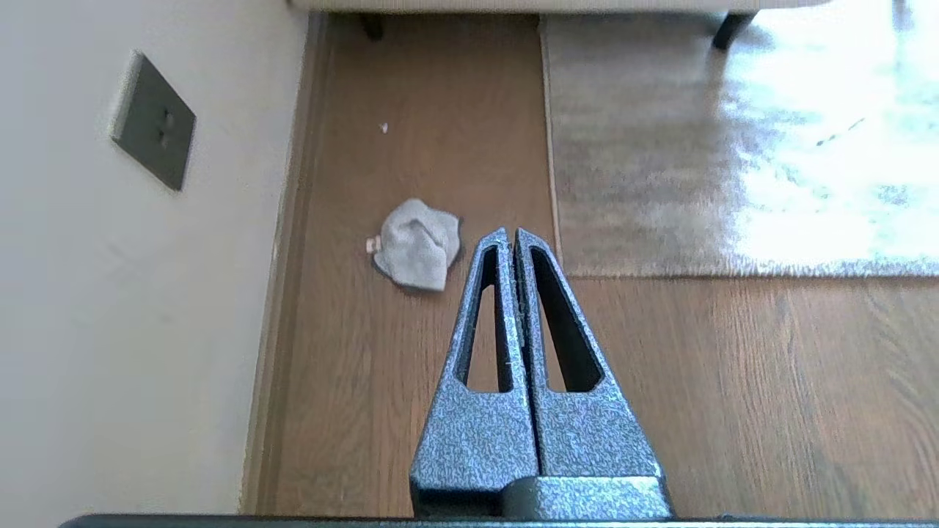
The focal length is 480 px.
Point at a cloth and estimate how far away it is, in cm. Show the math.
Location: (419, 250)
Endpoints: (401, 285), (433, 209)
Size in the image = √((433 − 401)² + (285 − 209)²) = 82 px
Actual size ≈ 12.3 cm
Distance = focal length × actual size / size in the image = 480 × 12.3 / 82 = 72.0 cm
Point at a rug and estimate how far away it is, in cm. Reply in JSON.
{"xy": [744, 160], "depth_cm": 79.6}
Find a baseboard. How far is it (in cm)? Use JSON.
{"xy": [265, 427], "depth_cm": 60.3}
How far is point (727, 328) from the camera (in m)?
0.714
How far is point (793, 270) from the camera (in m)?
0.735
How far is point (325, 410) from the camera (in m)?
0.668
